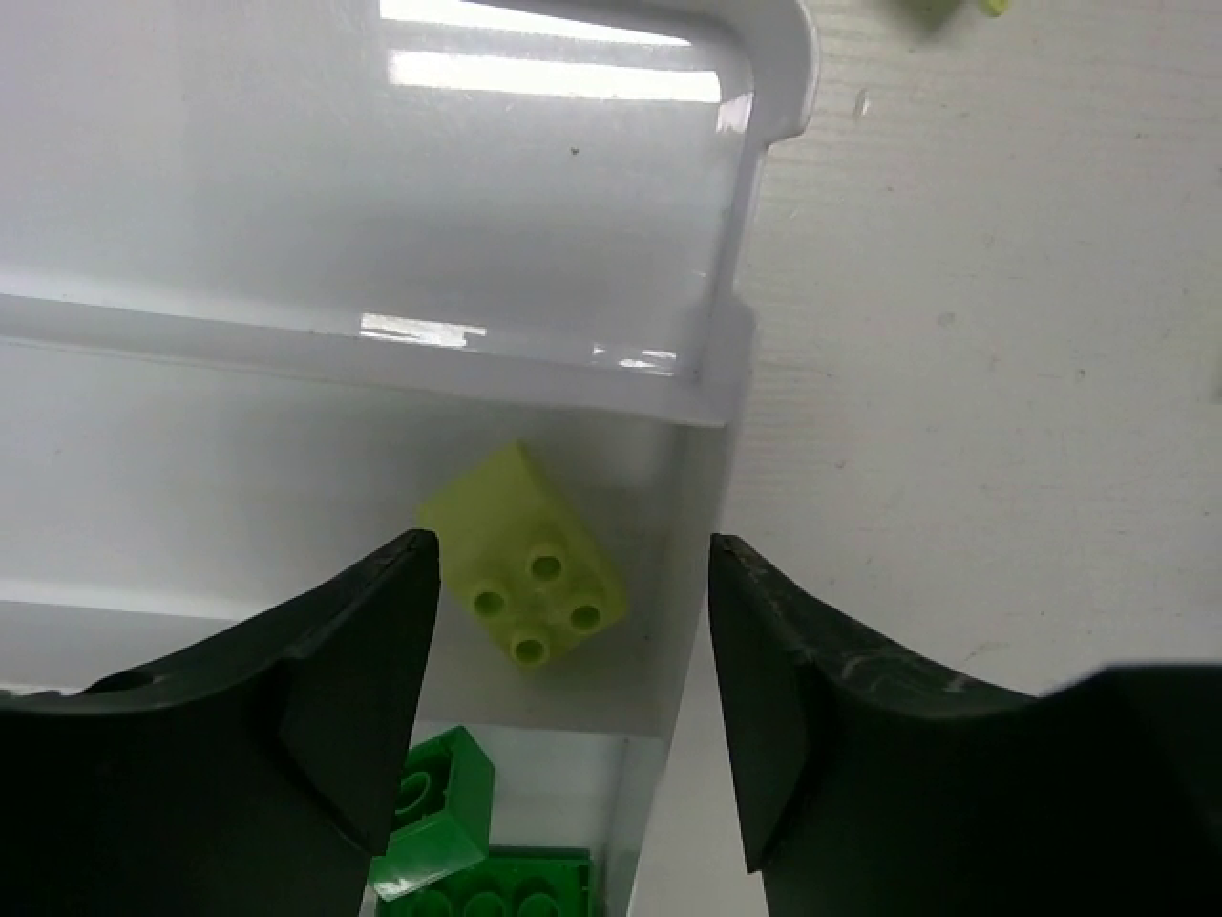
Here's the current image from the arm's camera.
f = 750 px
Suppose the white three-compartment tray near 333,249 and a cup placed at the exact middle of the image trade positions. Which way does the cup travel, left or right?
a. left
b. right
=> a.
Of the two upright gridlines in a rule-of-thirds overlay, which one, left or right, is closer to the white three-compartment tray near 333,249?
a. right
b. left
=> b.
